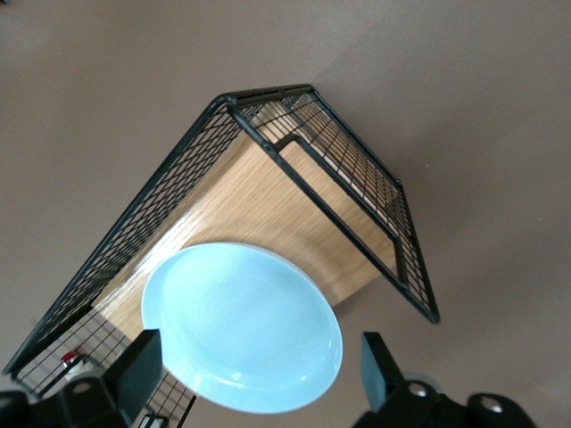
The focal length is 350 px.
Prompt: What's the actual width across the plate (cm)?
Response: 17.4 cm

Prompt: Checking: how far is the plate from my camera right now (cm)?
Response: 30.8 cm

